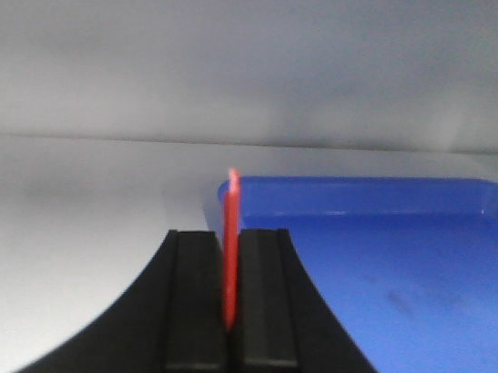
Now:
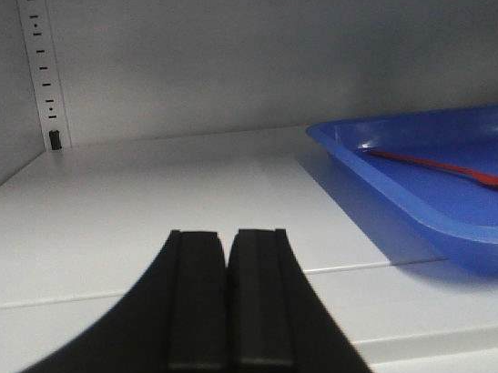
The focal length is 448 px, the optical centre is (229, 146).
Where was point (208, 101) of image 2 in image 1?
[122, 104]
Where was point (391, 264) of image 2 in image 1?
out of view
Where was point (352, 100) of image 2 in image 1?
[273, 124]
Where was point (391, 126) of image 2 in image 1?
[301, 190]
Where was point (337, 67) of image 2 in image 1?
[264, 91]
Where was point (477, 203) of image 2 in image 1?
[359, 329]
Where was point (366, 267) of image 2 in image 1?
out of view
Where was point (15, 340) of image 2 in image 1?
out of view
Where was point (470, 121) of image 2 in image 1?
[374, 194]
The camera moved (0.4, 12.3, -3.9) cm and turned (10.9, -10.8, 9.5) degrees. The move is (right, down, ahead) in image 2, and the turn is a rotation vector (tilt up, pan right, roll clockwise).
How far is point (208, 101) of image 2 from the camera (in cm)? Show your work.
Same point in image 1: (122, 104)
Lens distortion: small
With the camera's turn undone = (122, 104) rotated by (-10.9, 10.8, -9.5) degrees = (210, 200)
Shift in y = 200 - 101 = 99 px
Pixels from centre = 200 - 146 = 54 px
Depth = (focal length * move down - pixels from centre * move ahead) / shift = (448 * 12.3 - 54 * (-3.9)) / 99 = (5510.4 - (-210.6)) / 99 = 5721 / 99 = 57.8 cm
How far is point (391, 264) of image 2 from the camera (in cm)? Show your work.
Same point in image 1: out of view, so can't triangulate
Depth by eye ~ 24.0 cm
